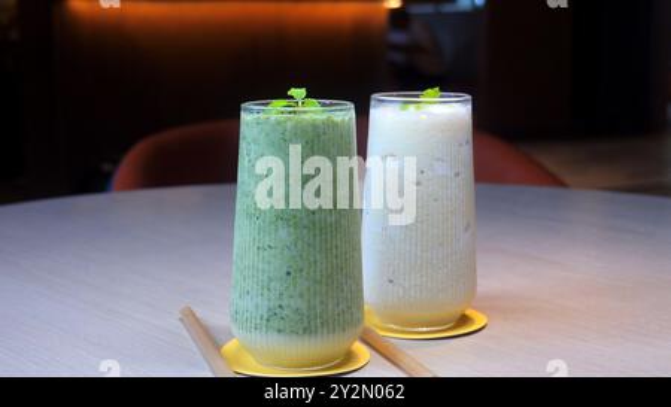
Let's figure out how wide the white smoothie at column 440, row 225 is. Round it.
I'd put it at 0.07 meters.
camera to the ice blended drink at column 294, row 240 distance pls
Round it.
I'd estimate 0.85 meters.
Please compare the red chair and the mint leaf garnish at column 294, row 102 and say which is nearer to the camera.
Should be the mint leaf garnish.
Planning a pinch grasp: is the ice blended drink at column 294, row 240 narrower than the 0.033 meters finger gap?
No.
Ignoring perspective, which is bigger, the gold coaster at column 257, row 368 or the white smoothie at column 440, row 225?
my pick is the white smoothie
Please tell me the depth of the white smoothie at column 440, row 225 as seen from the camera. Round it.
0.93 meters from the camera.
